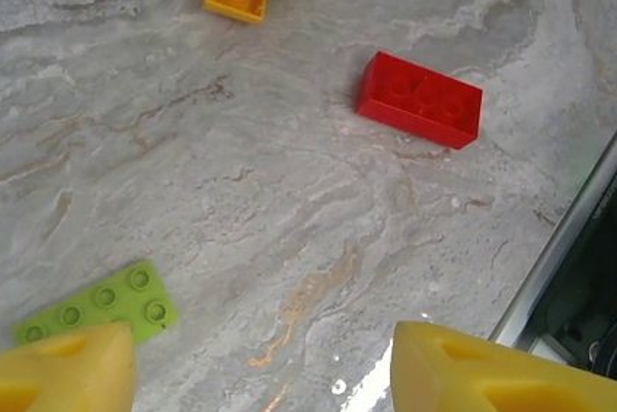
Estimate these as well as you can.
Q1. Using clock directions with 12 straight ahead, is the small red plastic brick located at (403, 95) nearer 3 o'clock or 9 o'clock for someone in front of the camera facing it?
A1. 9 o'clock

Q2. Which gripper side, right or left, should face the small red plastic brick located at (403, 95) for a sideways push, as the camera sees it?
A2. right

Q3. Picture a shutter sliding up over the image from the bottom. Which gets covered first: the small red plastic brick located at (403, 95) or the green brick located at (133, 297)?
A3. the green brick

Q4. Which way does the green brick located at (133, 297) travel if it's shoved outward, away from the photo's middle, right or left?
A4. left

